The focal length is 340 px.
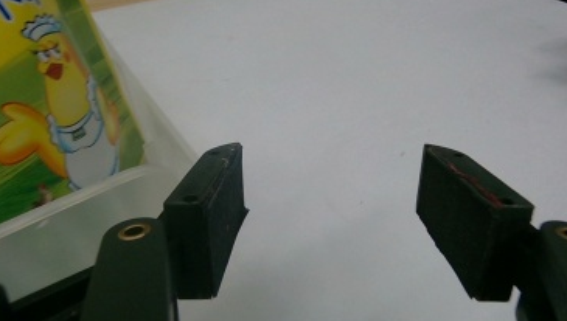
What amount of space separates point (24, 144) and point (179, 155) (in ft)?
0.34

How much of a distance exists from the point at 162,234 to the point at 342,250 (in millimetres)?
133

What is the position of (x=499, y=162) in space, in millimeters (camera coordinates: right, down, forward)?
(152, 1, 229)

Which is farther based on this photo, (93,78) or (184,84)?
(184,84)

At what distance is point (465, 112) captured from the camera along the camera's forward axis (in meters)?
0.26

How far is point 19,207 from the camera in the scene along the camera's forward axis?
134 millimetres

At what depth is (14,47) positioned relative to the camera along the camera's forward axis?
0.12m

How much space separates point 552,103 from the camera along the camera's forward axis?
0.28 meters

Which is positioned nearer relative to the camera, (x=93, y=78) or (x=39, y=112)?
(x=39, y=112)

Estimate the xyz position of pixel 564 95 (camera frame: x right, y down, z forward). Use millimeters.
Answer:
(249, -58, 283)

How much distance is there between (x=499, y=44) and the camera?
34.2 centimetres

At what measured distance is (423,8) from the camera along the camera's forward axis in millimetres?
394

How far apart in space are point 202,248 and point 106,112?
0.392ft

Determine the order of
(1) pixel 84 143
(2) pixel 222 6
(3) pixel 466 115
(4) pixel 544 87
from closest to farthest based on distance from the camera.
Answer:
1. (1) pixel 84 143
2. (3) pixel 466 115
3. (4) pixel 544 87
4. (2) pixel 222 6

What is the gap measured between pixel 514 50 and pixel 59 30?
38.8cm

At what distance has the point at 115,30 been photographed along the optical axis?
33.4cm

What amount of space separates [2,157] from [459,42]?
0.38 metres

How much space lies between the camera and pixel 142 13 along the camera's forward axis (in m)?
0.36

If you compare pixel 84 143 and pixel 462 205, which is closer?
pixel 462 205

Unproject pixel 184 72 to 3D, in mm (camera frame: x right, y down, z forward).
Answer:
(-85, -76, 291)

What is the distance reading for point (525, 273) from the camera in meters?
0.07

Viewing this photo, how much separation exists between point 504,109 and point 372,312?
0.21m

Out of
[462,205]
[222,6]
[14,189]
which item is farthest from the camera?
[222,6]
